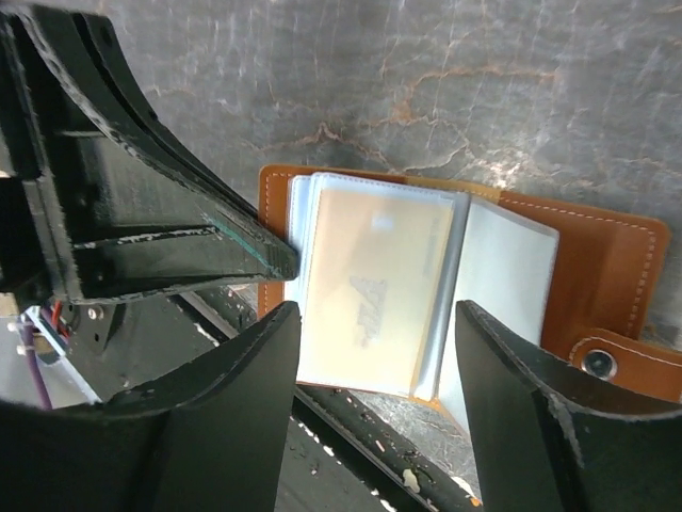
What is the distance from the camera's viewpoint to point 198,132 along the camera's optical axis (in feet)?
0.96

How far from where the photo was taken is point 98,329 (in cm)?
35.3

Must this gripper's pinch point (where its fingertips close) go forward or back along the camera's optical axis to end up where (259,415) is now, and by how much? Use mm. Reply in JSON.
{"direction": "back", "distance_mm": 48}

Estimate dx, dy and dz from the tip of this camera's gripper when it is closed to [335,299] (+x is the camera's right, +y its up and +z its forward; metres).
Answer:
(-0.014, 0.000, 0.045)

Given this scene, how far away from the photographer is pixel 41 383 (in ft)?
1.33

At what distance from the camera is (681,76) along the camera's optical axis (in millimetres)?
148

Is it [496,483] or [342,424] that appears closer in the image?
[496,483]

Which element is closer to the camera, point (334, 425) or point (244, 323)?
point (334, 425)

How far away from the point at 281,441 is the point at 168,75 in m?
0.27

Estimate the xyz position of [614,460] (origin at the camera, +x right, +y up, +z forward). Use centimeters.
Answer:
(3.0, -2.3, 4.8)

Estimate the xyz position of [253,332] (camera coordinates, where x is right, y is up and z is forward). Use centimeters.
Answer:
(-2.1, -1.9, 11.5)

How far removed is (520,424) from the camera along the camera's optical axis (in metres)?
0.08

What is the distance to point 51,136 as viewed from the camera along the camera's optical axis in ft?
0.52

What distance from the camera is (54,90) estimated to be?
0.523 feet

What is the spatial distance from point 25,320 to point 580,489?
1.618ft

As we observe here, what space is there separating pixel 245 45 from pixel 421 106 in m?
0.12

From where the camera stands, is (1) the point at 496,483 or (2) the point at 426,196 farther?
(2) the point at 426,196

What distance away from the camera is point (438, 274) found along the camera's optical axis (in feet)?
0.60

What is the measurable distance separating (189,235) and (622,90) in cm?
17.1

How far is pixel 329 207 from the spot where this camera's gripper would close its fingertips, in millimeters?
52

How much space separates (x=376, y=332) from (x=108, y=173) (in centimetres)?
12.0

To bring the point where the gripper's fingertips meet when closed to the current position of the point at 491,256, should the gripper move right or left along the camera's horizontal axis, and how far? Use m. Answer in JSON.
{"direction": "right", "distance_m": 0.044}

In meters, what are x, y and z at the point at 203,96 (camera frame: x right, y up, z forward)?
(-0.083, 0.097, 0.289)

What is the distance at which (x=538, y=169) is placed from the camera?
0.18m

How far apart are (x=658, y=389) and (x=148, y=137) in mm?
195

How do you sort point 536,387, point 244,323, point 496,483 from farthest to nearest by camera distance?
point 244,323, point 496,483, point 536,387

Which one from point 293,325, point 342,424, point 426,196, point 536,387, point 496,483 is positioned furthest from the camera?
point 342,424
